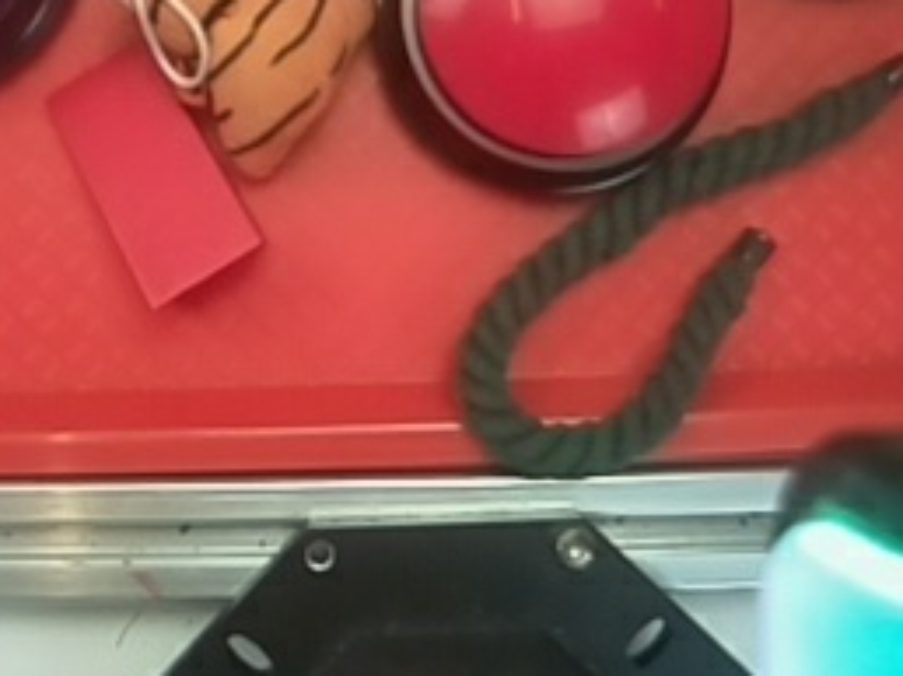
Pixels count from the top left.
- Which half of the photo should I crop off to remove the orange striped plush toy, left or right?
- Left
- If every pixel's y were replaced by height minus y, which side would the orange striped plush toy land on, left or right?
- Left
